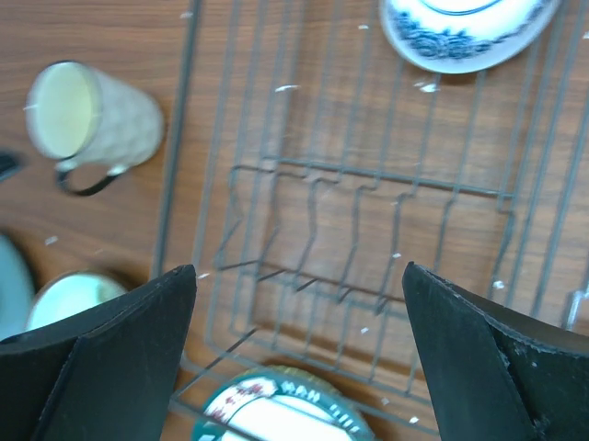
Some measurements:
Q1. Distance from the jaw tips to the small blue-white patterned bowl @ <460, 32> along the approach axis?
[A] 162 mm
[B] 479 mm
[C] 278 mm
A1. A

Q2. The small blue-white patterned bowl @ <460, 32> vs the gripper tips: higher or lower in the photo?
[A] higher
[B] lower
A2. A

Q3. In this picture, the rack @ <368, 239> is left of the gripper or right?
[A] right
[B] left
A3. A

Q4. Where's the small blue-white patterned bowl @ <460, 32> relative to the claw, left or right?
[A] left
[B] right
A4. B

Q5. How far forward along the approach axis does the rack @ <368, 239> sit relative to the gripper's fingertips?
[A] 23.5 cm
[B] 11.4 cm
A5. B

